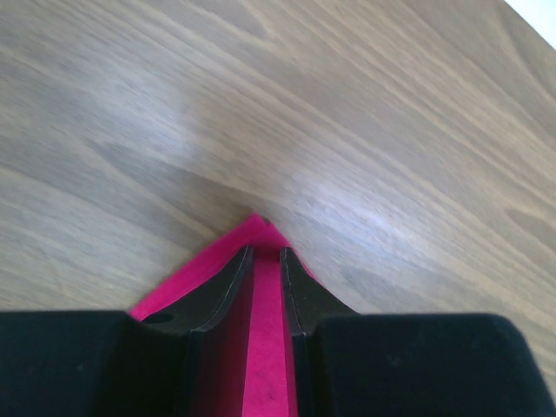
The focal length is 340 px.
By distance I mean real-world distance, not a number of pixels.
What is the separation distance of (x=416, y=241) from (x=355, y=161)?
53 millimetres

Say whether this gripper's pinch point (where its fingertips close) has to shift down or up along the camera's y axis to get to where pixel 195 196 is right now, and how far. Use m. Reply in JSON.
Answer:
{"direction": "up", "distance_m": 0.026}

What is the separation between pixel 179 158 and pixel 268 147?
0.123 feet

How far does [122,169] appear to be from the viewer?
139 mm

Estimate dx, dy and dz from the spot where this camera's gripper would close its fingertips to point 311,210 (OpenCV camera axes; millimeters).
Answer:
(21, -20, 7)

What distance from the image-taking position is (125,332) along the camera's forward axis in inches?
1.45

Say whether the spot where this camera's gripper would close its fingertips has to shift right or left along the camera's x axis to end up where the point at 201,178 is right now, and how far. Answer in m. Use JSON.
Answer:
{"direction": "left", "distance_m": 0.027}

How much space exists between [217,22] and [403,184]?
0.351ft

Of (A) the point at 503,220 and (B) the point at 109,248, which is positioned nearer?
(B) the point at 109,248

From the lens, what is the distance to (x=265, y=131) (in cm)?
14.5

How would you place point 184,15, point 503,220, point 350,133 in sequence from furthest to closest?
point 503,220 > point 350,133 > point 184,15

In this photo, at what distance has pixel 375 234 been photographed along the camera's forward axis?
16.5 cm

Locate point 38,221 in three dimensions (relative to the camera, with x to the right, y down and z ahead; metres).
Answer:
(-0.100, 0.004, 0.139)

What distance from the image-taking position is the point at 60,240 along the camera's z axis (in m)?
0.142

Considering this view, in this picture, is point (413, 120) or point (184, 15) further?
point (413, 120)

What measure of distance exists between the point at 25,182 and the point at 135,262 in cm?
5.4

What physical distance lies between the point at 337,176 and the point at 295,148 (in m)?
0.023

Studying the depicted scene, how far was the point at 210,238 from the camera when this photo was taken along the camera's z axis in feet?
0.500

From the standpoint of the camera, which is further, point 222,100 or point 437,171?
point 437,171

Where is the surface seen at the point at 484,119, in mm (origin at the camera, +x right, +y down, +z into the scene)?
(96, -44, 159)

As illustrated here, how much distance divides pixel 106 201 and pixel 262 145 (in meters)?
0.070

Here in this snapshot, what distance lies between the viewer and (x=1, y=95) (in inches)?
4.98

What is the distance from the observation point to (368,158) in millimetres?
155

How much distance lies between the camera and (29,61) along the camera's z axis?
12.5cm

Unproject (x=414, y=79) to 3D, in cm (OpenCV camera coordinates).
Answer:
(6.0, -5.9, 14.9)

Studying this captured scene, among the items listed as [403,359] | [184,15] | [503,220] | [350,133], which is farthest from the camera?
[503,220]

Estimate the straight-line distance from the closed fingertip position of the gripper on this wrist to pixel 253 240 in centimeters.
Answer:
0.9
